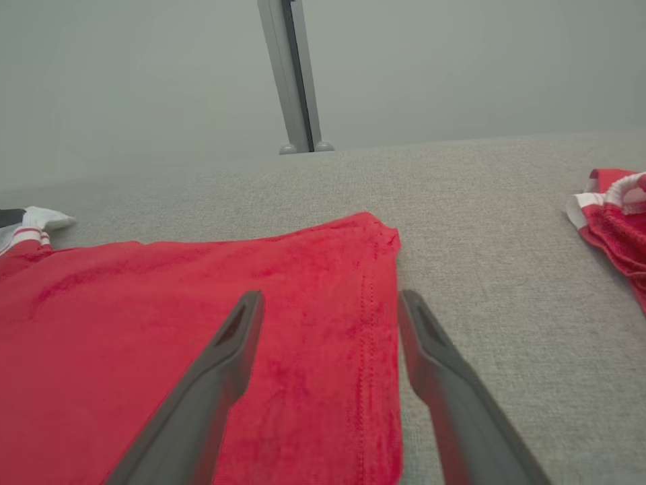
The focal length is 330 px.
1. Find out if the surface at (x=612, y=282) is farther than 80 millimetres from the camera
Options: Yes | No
Yes
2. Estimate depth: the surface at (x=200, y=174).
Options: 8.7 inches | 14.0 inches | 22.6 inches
14.0 inches
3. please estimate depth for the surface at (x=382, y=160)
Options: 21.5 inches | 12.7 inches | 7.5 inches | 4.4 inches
12.7 inches
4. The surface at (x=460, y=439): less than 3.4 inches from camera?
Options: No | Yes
Yes
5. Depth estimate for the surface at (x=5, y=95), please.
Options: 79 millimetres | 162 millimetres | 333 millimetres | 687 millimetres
687 millimetres
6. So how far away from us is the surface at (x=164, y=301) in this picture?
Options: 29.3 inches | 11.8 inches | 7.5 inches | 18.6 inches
7.5 inches
